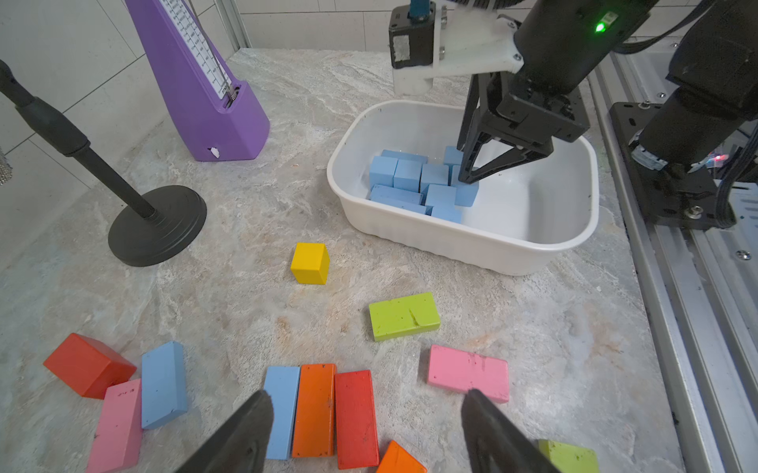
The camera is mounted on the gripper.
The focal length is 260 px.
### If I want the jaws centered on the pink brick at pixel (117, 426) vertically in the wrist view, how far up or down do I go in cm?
12.3 cm down

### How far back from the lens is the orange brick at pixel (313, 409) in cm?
About 20.2 cm

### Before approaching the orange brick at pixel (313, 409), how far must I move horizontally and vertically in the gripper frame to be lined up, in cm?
4.1 cm to the left, then 10.6 cm down

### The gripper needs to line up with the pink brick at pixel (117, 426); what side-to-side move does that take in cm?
19.7 cm to the left

